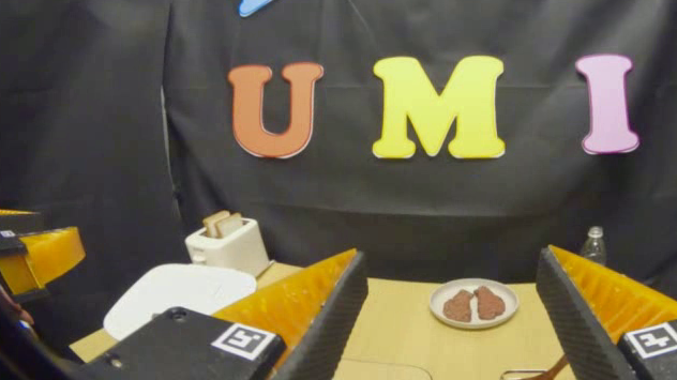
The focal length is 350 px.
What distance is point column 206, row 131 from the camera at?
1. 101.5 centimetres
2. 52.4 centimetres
1

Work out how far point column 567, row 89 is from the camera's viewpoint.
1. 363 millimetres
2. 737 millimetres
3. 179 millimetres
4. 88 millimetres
2

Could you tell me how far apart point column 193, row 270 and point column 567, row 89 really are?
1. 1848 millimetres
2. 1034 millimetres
2

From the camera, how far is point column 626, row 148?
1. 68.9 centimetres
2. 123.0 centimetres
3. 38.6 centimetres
1

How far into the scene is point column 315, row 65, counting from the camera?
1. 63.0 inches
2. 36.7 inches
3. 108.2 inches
2

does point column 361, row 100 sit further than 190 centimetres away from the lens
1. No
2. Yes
1

